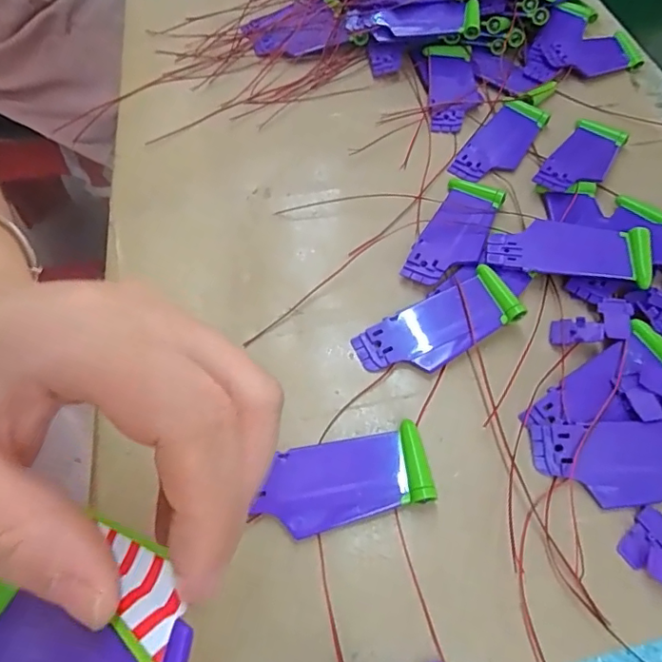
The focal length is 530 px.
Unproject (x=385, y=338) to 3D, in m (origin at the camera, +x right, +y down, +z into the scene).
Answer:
(0.030, 0.003, 0.283)

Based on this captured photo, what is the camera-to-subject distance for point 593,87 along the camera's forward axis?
1.297 ft

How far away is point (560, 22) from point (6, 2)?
64.9cm

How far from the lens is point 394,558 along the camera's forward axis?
237 mm

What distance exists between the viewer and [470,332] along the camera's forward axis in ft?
0.916

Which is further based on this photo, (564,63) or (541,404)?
(564,63)

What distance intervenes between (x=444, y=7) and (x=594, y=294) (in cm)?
26.1

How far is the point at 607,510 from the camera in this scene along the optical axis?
24.1 cm

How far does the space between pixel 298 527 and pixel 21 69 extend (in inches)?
28.38

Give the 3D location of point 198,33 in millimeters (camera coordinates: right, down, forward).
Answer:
(-109, -248, 430)

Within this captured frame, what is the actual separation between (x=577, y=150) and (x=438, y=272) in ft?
0.489

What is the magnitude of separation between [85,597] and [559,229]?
285 mm

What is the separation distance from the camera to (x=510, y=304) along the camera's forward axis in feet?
0.918

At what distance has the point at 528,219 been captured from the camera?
0.317 metres

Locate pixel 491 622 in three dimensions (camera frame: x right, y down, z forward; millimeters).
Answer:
(66, 118, 225)

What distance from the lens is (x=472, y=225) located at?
1.040 feet

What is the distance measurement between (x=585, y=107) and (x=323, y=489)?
0.342 metres

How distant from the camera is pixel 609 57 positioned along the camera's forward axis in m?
0.404

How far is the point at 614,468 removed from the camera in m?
0.243

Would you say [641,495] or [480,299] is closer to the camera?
[641,495]

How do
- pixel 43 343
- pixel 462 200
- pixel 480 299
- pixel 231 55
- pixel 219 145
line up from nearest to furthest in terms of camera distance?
pixel 43 343, pixel 480 299, pixel 462 200, pixel 219 145, pixel 231 55

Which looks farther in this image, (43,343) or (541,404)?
(541,404)

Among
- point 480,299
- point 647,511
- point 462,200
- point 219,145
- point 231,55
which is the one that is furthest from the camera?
point 231,55
